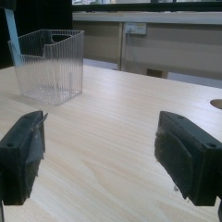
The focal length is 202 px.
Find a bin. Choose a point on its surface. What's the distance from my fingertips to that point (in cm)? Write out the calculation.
Where the fingertips would meet: at (97, 122), depth ~ 11.2 cm
Bin: at (47, 65), depth ~ 32.3 cm
Ahead = object depth - fingertip depth = 32.3 - 11.2 = 21.1 cm
Right of the fingertips ~ -6.4 cm
Down from the fingertips ~ -8.0 cm
Total distance = sqrt(ahead**2 + right**2 + down**2) = sqrt(21.1**2 + (-6.4)**2 + (-8.0)**2) = 23.5 cm
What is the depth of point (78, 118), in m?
0.317
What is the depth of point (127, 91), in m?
0.413
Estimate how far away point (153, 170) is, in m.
0.212
